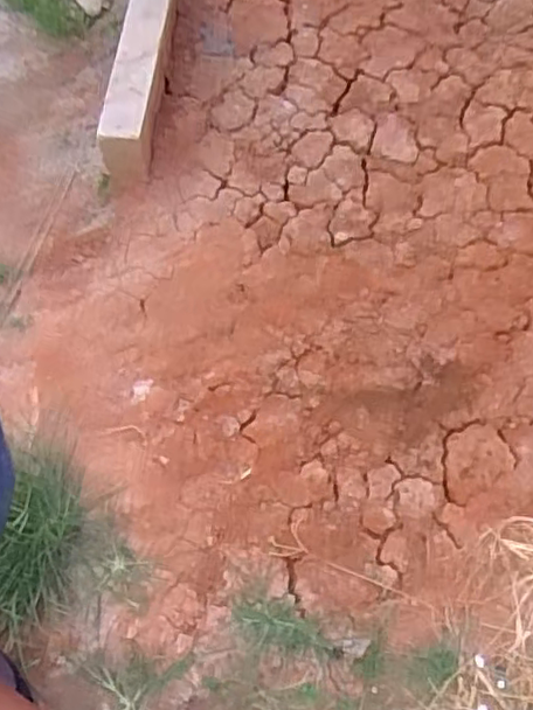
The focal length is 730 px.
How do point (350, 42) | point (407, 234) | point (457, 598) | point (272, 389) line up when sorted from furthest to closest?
point (350, 42) → point (407, 234) → point (272, 389) → point (457, 598)

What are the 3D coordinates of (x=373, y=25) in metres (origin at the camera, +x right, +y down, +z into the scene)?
(0.258, -0.816, 1.969)

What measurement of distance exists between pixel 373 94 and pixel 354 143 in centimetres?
15.3

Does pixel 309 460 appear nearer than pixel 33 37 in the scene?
Yes

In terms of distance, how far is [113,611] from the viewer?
132.1cm

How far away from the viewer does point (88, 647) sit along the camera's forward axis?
51.08 inches

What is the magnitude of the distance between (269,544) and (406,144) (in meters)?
1.030

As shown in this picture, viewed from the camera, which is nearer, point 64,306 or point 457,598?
point 457,598

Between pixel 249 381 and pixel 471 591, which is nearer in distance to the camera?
pixel 471 591

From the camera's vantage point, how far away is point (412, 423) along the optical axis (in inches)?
60.60

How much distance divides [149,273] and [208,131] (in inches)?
15.67

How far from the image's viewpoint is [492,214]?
1779 mm

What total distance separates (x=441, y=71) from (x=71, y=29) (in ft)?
3.018

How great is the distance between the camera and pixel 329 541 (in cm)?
140.6

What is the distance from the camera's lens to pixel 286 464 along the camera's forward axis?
1.470 m

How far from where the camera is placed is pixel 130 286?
5.413 ft

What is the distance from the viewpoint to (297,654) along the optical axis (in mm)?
1301

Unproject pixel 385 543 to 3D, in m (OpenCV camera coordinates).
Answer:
(0.228, 0.372, 1.425)

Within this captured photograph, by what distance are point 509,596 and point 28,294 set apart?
1.193 metres

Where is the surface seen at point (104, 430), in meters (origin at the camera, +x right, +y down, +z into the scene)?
(-0.340, 0.160, 1.496)

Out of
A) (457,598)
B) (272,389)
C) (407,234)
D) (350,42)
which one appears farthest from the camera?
(350,42)

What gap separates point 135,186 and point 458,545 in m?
1.057

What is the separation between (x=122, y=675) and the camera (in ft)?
4.217
